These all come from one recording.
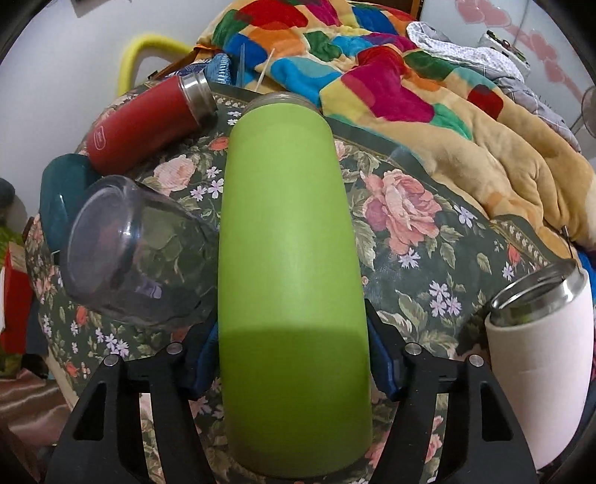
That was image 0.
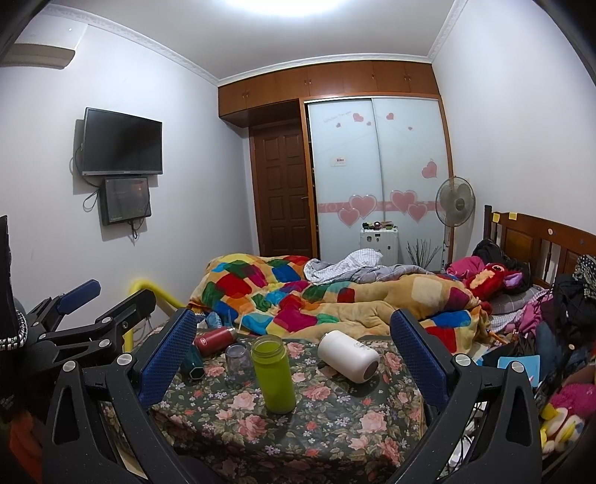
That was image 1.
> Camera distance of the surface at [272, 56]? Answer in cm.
Around 186.7 centimeters.
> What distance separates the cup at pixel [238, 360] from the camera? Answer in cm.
I'd say 47.1 centimeters.
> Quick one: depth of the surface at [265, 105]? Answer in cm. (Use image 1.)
Approximately 226.9 centimeters.
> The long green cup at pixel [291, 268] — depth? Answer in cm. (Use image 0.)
It's roughly 7.6 centimeters from the lens.
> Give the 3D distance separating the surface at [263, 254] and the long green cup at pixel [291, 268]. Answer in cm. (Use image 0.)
Roughly 1.1 centimeters.
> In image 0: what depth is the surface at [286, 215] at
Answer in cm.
Somewhere near 8.2 centimeters.
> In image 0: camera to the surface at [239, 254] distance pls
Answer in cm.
Depth: 8.2 centimeters.
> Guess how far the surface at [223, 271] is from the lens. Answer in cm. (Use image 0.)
Estimated at 8.6 centimeters.
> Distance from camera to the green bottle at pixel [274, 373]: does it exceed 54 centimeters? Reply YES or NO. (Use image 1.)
NO
